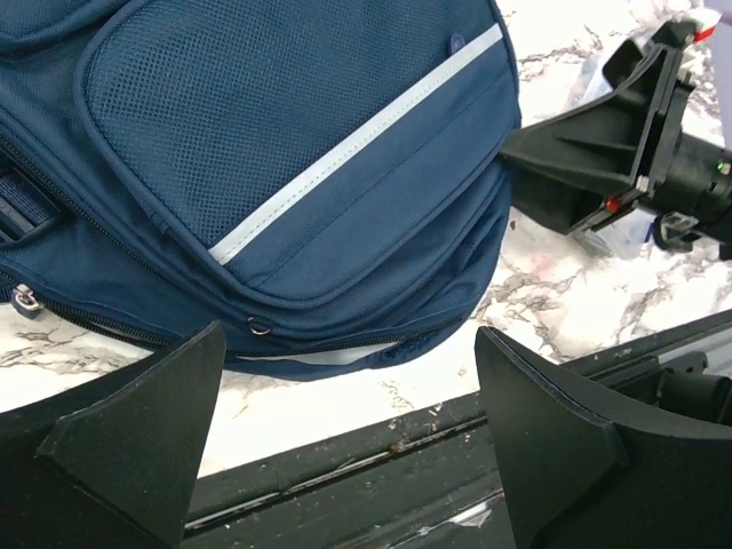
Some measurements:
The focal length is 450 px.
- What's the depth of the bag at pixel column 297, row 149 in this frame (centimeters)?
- 21.7 cm
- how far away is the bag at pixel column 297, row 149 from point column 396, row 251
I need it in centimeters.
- 7.7 cm
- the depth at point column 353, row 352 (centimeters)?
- 26.1 cm
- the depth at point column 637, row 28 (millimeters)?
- 554 mm
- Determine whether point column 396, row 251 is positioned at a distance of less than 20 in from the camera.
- yes
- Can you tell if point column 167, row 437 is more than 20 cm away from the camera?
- no
